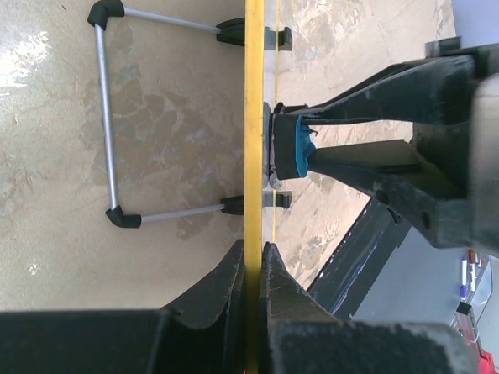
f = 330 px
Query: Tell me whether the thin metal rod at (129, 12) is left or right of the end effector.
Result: Left.
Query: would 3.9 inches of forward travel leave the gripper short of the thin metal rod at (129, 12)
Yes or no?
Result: Yes.
